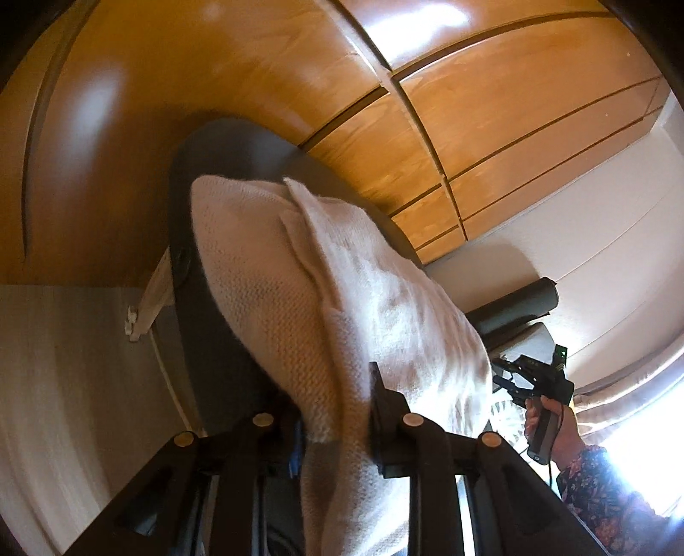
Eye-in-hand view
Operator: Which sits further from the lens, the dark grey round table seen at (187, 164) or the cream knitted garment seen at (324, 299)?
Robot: the dark grey round table
